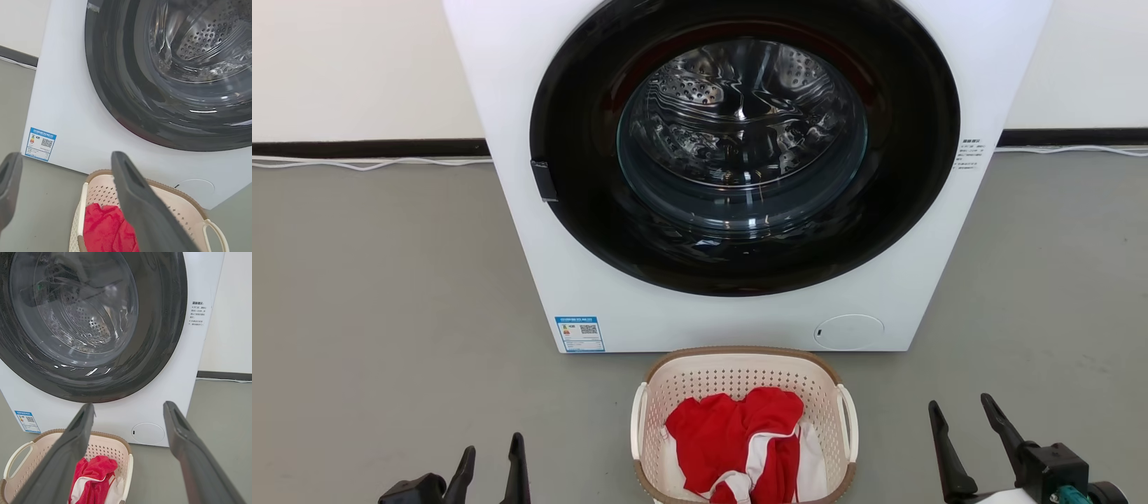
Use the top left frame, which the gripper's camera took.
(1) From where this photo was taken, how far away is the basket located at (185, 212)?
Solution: about 59.9 centimeters
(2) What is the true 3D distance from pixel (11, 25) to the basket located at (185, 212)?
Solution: about 110.0 centimeters
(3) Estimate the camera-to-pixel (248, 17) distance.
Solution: about 47.8 centimeters
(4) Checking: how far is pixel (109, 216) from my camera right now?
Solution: about 59.5 centimeters
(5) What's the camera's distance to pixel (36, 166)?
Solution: about 65.4 centimeters
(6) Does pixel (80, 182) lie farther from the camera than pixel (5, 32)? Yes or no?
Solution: no
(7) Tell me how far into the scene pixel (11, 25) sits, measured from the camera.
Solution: about 103.8 centimeters
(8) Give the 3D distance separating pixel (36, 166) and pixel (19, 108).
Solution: about 31.8 centimeters
